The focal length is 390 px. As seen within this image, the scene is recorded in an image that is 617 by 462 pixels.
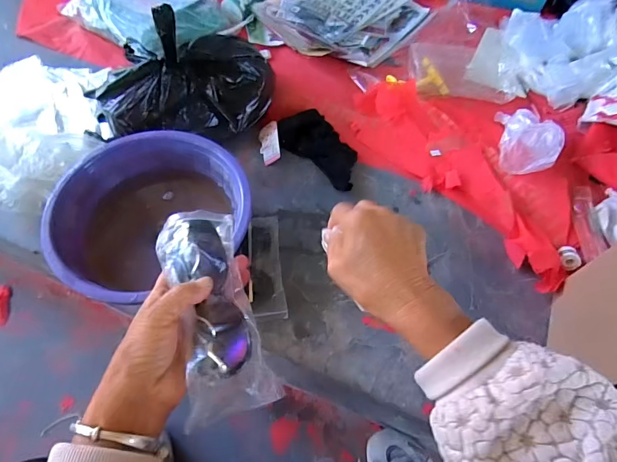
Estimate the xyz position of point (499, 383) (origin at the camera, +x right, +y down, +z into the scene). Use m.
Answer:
(0.119, 0.095, 0.246)

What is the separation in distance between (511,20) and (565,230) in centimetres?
57.4

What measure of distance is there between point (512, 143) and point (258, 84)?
499mm

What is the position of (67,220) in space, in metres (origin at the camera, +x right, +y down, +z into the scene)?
(-0.357, -0.016, 0.584)

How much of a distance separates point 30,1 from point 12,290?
780mm

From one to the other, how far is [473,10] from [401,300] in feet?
3.173

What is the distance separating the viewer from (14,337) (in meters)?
0.777

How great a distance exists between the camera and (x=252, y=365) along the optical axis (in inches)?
11.90

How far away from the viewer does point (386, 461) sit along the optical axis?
635 millimetres

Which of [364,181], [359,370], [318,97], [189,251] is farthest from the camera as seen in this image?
[318,97]

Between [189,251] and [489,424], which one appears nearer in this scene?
[489,424]

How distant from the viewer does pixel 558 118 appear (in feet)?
2.732

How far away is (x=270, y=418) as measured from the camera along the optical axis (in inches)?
27.69

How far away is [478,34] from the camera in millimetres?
977

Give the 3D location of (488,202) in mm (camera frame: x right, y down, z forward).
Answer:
(315, -50, 692)

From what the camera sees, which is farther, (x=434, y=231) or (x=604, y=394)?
(x=434, y=231)

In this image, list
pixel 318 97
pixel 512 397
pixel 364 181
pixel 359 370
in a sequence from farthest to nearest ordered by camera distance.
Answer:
pixel 318 97 > pixel 364 181 > pixel 359 370 > pixel 512 397

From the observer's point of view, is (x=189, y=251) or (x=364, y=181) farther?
(x=364, y=181)

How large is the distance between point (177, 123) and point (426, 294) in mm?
606

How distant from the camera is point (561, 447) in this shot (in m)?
0.233

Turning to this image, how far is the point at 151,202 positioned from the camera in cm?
65.8

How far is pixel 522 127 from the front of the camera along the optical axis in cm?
72.5

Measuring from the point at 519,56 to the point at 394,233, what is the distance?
0.788 meters
